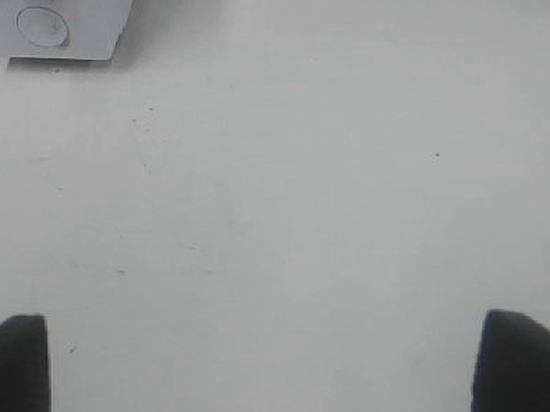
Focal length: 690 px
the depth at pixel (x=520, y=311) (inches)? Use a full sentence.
The photo places pixel (x=520, y=311) at a depth of 16.1 inches.
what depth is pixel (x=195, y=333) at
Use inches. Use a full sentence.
From the lens, pixel (x=195, y=333) is about 15.5 inches away.
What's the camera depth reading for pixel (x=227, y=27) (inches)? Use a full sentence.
Pixel (x=227, y=27) has a depth from the camera of 22.7 inches.
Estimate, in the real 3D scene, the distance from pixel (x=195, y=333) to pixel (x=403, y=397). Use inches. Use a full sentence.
The estimated distance from pixel (x=403, y=397) to pixel (x=195, y=333) is 4.6 inches.
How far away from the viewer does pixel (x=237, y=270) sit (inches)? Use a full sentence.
The distance from the camera to pixel (x=237, y=270) is 16.6 inches.
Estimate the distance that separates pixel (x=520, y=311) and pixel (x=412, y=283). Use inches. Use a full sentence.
distance from pixel (x=520, y=311) to pixel (x=412, y=283) is roughly 2.4 inches
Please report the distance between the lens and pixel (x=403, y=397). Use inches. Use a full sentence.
The estimated depth of pixel (x=403, y=397) from the camera is 14.7 inches.
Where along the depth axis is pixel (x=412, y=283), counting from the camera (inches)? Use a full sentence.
The photo places pixel (x=412, y=283) at a depth of 16.5 inches.
